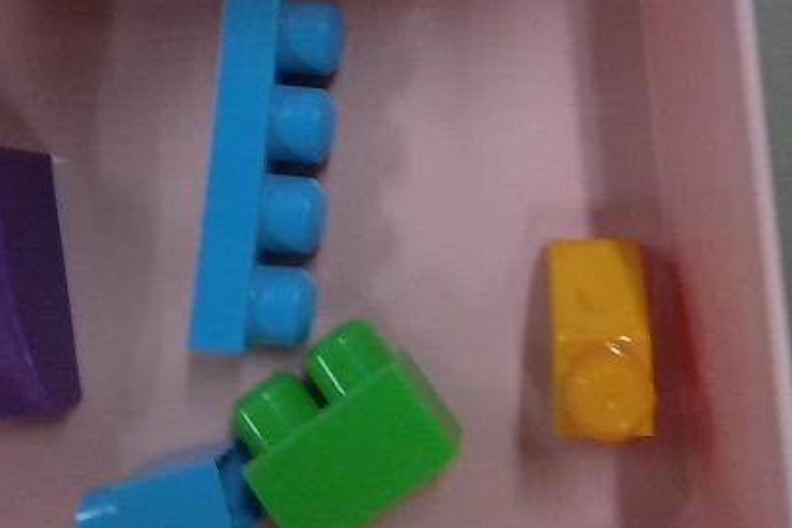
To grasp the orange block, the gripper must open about 31mm.
